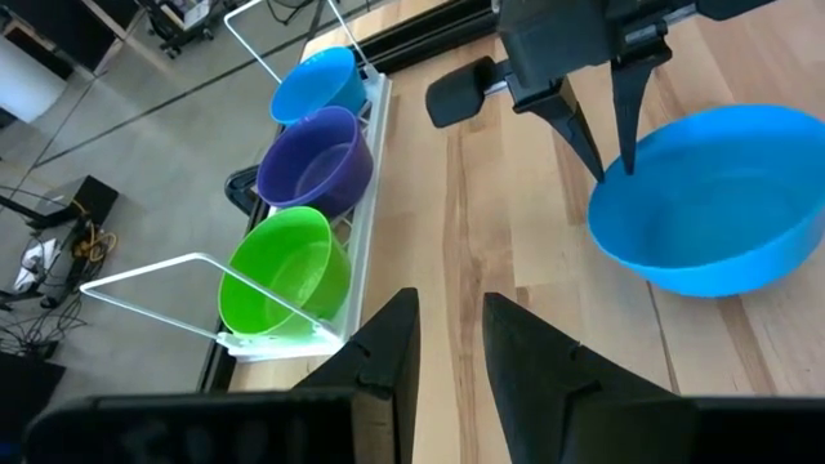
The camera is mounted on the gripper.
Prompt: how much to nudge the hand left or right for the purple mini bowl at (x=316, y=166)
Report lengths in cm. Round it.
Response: Left by 12 cm

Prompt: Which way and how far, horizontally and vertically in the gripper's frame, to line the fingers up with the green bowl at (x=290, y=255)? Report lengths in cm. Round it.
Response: Left by 13 cm / down by 10 cm

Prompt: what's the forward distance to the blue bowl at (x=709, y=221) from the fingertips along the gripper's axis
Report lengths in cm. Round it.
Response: 15 cm

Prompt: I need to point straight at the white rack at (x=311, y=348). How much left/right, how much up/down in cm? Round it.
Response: Left by 10 cm / down by 15 cm

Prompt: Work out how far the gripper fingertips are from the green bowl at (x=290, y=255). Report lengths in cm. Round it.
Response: 33 cm

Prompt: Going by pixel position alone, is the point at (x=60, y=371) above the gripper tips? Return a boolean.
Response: False

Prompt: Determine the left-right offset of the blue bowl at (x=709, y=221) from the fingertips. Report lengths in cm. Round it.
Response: Right by 17 cm

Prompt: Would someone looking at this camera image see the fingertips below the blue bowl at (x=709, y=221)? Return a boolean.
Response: True

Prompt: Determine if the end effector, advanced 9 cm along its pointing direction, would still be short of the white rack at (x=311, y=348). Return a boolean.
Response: True

